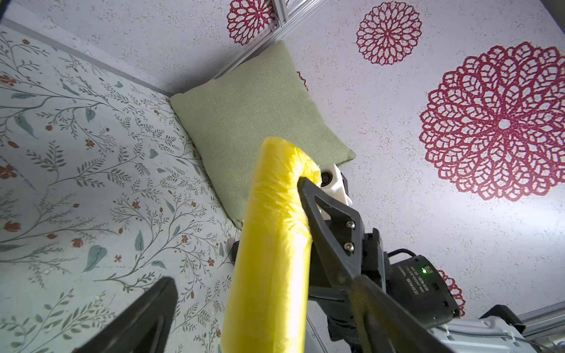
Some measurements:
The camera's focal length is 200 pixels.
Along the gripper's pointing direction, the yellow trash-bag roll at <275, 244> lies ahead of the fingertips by 16 mm.
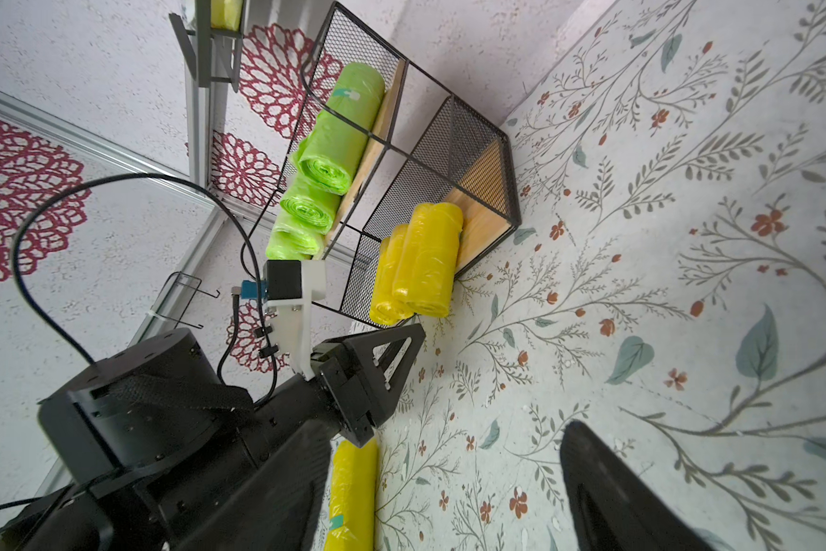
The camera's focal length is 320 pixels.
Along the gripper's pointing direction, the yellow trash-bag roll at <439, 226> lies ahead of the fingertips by 308 mm.
